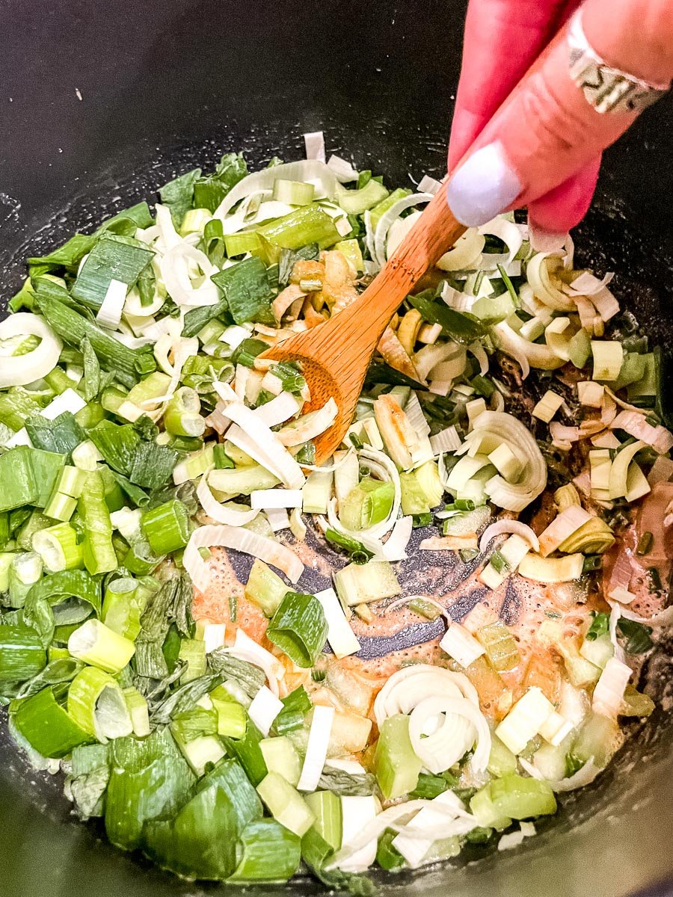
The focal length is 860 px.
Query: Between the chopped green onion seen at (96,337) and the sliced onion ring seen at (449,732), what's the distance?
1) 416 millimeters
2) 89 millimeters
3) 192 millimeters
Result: 3)
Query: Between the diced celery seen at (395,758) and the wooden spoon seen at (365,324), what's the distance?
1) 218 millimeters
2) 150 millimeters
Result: 2)
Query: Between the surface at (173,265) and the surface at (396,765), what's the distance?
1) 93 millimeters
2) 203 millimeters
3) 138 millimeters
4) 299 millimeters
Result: 2)
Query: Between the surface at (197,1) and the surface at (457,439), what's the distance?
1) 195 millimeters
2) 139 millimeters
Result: 1)
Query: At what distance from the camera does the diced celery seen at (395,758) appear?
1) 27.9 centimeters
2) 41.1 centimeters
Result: 1)
